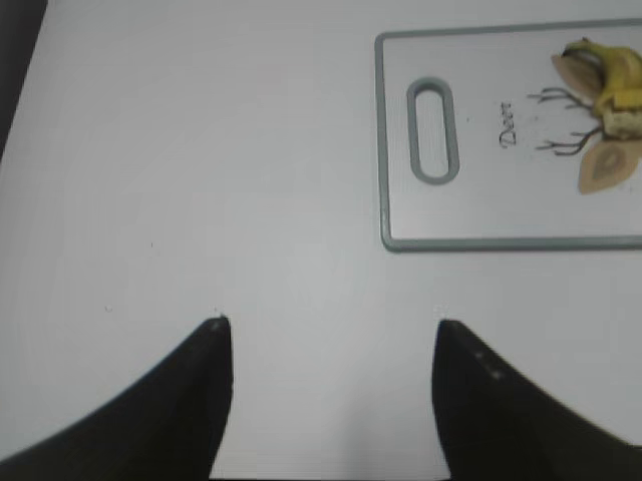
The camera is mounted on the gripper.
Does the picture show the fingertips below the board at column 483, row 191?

Yes.

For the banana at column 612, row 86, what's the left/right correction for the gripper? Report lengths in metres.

Probably 0.24 metres right.

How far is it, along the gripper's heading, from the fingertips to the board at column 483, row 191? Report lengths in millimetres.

Approx. 299 millimetres.

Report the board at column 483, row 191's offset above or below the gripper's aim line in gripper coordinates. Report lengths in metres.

You'd move 0.05 metres down.

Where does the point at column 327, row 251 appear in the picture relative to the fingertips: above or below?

In the picture, the point at column 327, row 251 is above the fingertips.

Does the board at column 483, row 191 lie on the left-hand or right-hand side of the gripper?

Right, no doubt.

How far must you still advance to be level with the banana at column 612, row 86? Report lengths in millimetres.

336 millimetres forward.

